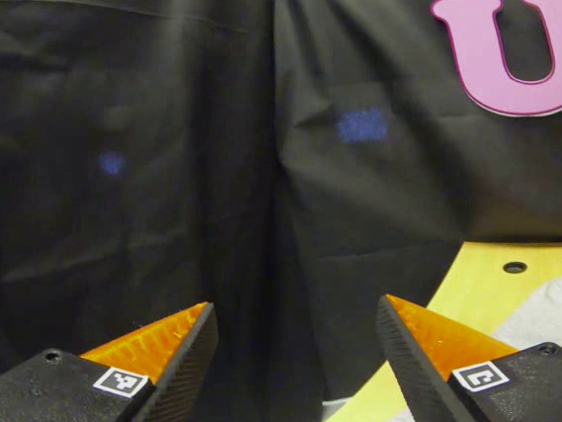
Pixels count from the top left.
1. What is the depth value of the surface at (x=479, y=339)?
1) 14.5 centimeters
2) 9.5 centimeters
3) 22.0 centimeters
2
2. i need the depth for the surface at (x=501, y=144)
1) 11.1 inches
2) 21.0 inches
2
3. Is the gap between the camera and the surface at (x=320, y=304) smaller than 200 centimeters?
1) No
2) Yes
2
